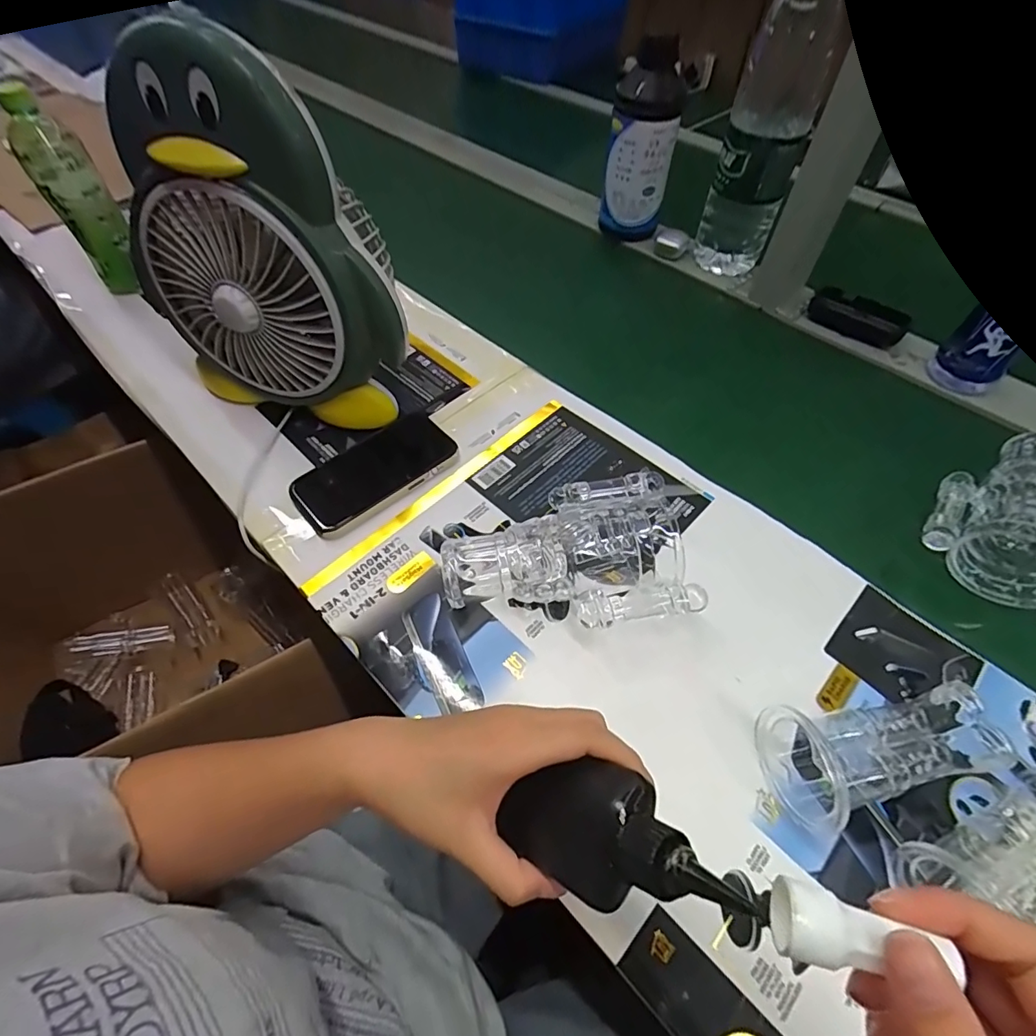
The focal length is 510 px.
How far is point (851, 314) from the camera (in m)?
0.612
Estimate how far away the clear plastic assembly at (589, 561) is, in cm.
40.3
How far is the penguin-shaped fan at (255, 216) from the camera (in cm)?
43.9
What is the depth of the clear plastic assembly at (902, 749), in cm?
33.1
